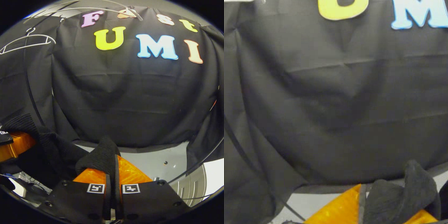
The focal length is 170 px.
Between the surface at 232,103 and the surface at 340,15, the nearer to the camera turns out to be the surface at 340,15.
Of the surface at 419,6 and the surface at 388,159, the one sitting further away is the surface at 388,159.
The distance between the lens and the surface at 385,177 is 100.5 cm.
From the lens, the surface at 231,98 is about 83.9 cm away.
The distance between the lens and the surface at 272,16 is 74.5 cm.
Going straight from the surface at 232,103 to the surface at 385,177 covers 105.1 cm.
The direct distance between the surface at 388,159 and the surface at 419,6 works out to 96.6 cm.
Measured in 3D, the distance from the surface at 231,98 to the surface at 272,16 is 54.7 cm.
